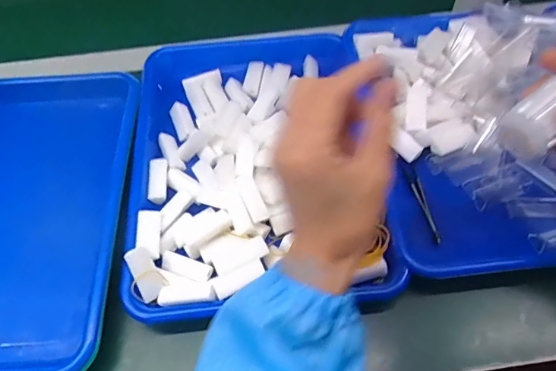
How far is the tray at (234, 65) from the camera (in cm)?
45.8
